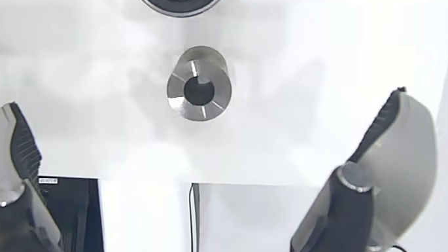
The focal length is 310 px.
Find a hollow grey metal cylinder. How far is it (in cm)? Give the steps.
Location: (200, 83)
Edge pixels: (167, 83), (230, 83)
Span in pixels = 230 - 167 = 63 px
Real span ≈ 3.7 cm
Depth = focal length * real span / span in pixels = 310 * 3.7 / 63 = 18.2 cm
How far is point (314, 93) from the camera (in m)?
0.226
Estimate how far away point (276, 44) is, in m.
0.220
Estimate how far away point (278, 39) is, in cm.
21.9
